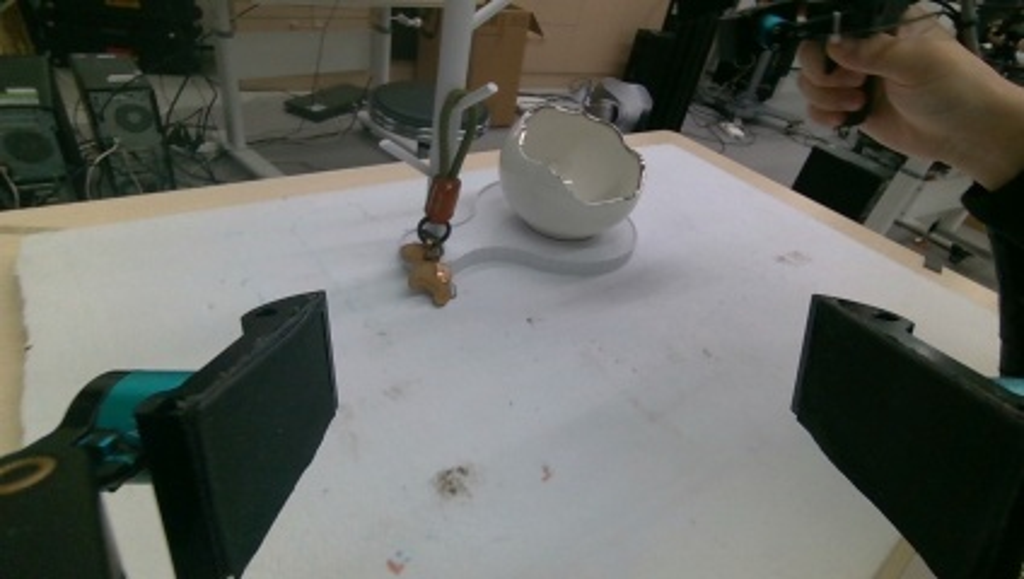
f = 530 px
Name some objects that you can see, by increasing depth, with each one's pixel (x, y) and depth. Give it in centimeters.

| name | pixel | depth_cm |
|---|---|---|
| keychain with green strap | [428, 273] | 41.5 |
| white cracked eggshell bowl | [566, 172] | 53.1 |
| cardboard box | [496, 56] | 243.0 |

